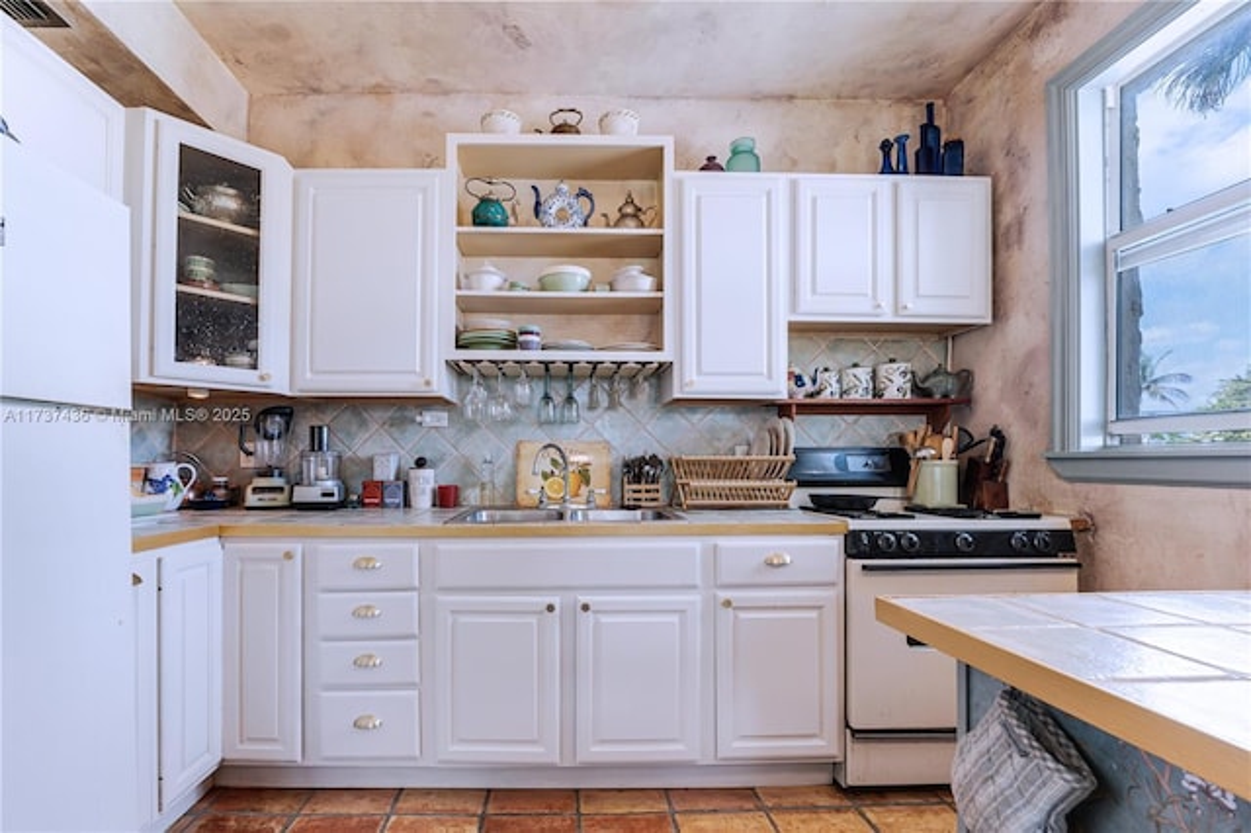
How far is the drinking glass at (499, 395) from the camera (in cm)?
252.9
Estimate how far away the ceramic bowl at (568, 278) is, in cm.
239.1
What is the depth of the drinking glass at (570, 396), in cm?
259.0
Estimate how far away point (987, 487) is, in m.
2.371
